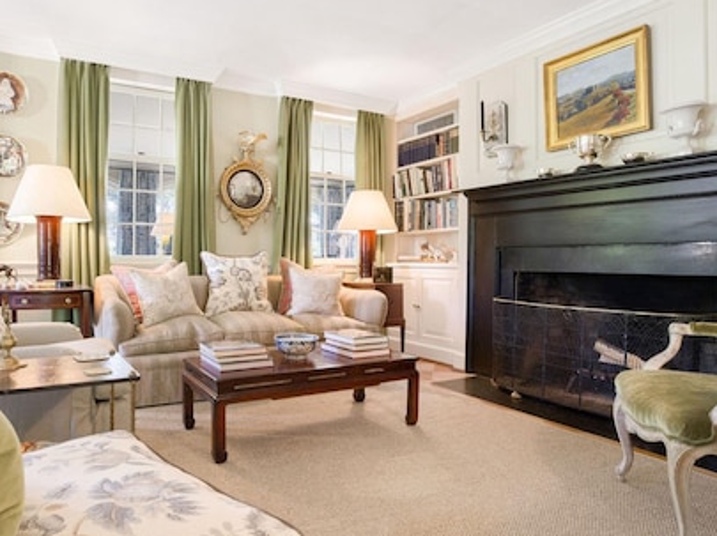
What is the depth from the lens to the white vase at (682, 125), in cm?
274.2
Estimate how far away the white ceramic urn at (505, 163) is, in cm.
377.9
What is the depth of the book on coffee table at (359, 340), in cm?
269.7
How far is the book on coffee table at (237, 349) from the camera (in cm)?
242.2
